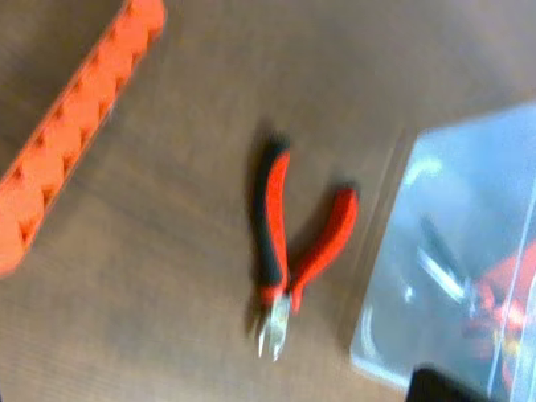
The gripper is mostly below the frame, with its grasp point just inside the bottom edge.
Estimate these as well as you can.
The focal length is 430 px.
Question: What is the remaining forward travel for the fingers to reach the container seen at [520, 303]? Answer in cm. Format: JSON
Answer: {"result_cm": 8.1}

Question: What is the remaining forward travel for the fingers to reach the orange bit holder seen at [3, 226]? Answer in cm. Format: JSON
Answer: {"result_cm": 6.0}

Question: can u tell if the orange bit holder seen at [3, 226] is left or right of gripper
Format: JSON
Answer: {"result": "left"}

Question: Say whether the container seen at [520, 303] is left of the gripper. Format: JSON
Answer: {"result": false}

